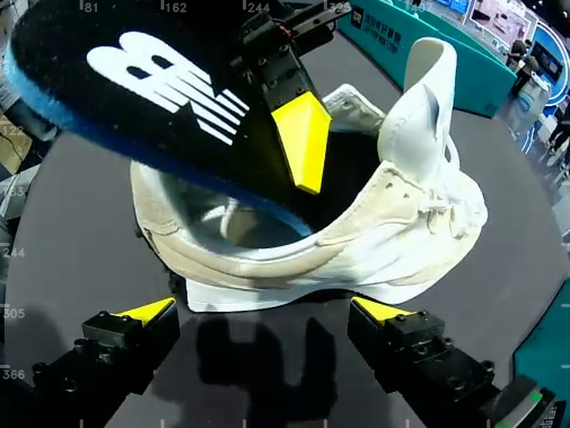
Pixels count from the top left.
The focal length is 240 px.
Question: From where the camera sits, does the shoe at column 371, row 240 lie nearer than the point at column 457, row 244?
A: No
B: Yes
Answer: B: Yes

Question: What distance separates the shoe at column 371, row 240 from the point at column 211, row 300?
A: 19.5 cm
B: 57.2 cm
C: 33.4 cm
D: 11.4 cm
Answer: D: 11.4 cm

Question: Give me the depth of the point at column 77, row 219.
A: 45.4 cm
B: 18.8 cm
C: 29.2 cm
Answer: B: 18.8 cm

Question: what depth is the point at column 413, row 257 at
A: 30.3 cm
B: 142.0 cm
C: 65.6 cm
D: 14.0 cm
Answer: D: 14.0 cm

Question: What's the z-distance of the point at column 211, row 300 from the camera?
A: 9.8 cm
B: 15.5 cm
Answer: B: 15.5 cm

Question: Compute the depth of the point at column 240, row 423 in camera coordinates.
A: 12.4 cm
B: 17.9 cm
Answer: A: 12.4 cm

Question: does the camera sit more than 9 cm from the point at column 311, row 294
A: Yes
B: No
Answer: A: Yes

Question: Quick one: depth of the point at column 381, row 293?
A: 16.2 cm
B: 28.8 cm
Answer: A: 16.2 cm

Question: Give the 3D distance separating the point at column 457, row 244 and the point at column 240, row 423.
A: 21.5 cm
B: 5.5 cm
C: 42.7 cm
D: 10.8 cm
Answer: A: 21.5 cm

